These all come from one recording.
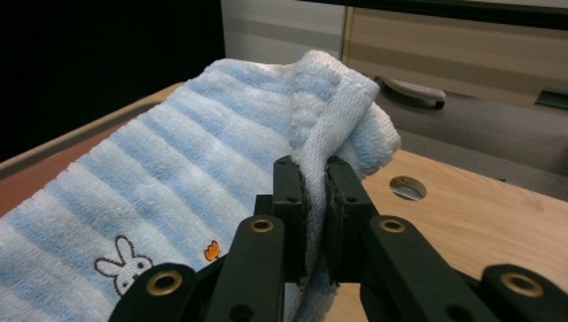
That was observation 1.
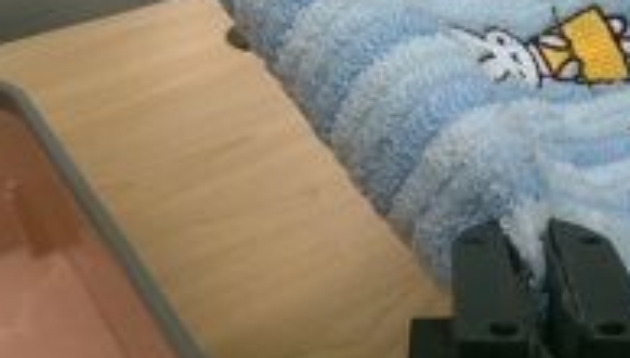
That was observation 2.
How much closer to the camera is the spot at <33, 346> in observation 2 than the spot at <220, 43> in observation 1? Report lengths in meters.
1.13
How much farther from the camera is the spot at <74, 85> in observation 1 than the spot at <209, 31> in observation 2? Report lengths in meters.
0.53
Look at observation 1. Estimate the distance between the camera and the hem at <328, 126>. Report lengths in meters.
0.11
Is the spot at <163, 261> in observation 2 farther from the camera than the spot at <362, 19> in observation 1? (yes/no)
no
